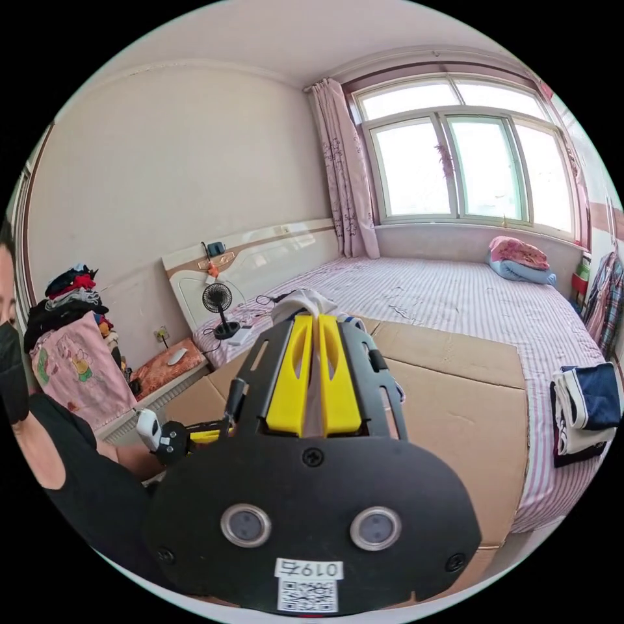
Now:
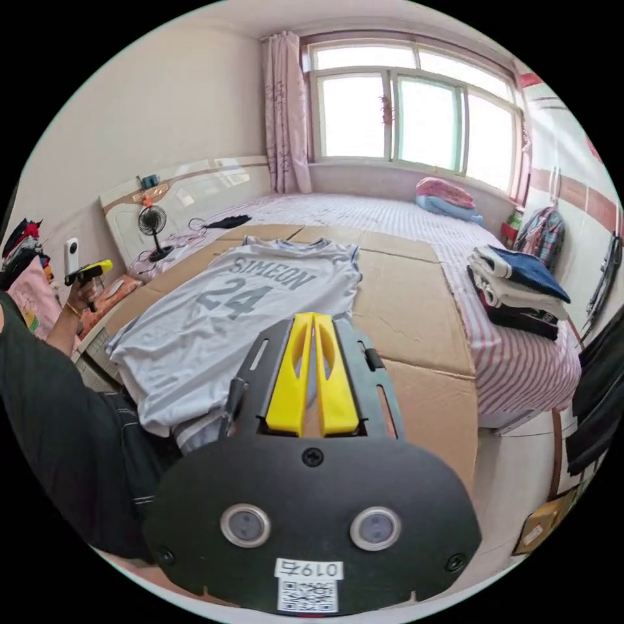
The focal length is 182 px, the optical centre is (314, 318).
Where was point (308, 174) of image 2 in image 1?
[375, 238]
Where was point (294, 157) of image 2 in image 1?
[360, 221]
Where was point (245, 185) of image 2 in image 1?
[313, 248]
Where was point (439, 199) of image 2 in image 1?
[515, 263]
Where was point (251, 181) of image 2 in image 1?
[318, 245]
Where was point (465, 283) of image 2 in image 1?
[545, 414]
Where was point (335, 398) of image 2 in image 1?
moved
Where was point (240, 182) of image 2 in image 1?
[308, 244]
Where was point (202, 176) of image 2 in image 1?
[268, 244]
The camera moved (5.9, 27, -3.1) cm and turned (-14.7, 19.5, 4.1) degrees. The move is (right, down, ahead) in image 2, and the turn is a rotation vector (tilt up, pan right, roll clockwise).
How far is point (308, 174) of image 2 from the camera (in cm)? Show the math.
Match in image 1: (375, 238)
Lens distortion: too large to triangulate
Depth by eye: about 182.8 cm
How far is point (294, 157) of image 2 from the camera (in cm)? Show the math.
Match in image 1: (360, 221)
Lens distortion: too large to triangulate
Depth by eye: about 167.3 cm
